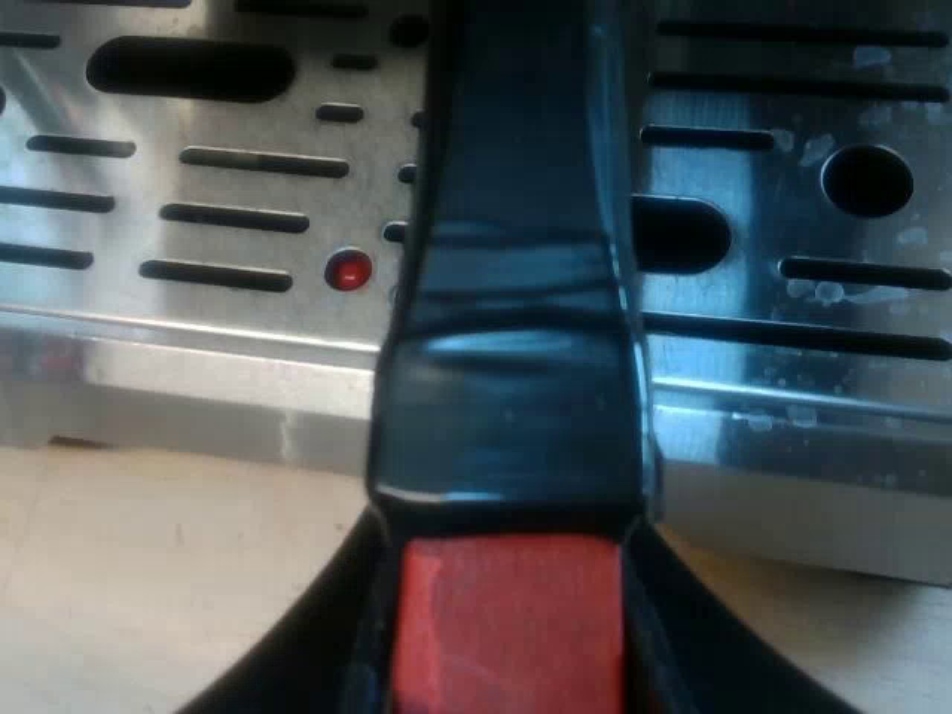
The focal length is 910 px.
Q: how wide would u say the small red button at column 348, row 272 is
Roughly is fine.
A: About 1 cm
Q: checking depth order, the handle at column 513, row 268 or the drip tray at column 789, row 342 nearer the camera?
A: The handle
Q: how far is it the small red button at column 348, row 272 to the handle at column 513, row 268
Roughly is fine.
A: About 11 cm
